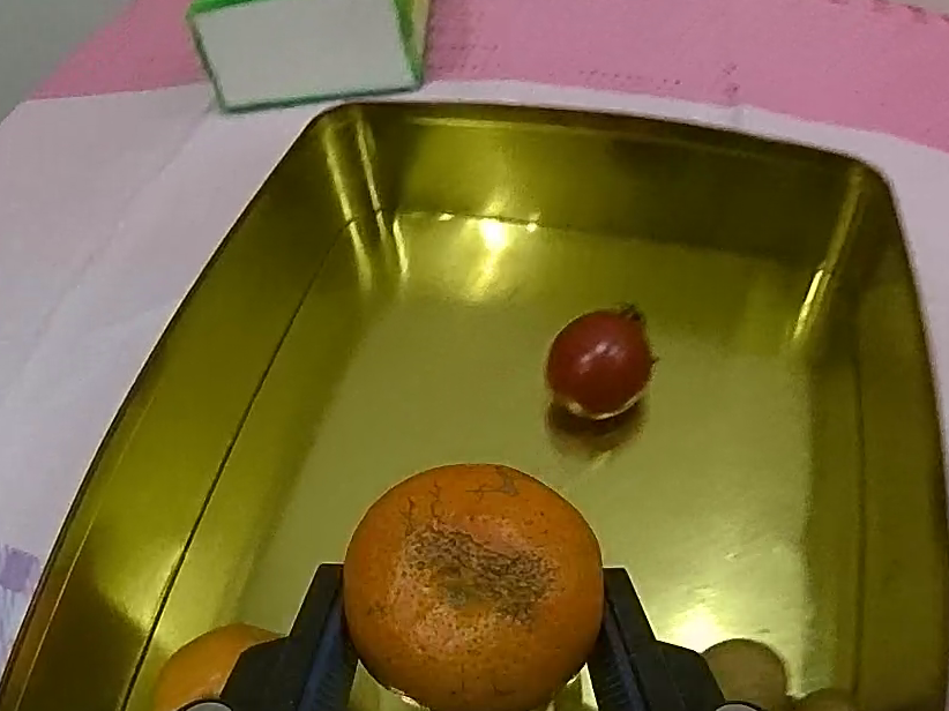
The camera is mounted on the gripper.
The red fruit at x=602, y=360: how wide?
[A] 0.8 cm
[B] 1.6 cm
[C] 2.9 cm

C

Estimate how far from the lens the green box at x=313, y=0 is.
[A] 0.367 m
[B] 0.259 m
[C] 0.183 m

B

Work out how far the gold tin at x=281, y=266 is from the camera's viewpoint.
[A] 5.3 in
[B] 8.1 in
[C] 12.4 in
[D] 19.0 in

B

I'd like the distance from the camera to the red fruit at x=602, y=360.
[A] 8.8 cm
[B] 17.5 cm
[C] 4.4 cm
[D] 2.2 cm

B

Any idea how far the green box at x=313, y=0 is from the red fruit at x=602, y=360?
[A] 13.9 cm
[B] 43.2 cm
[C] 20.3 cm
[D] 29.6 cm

C

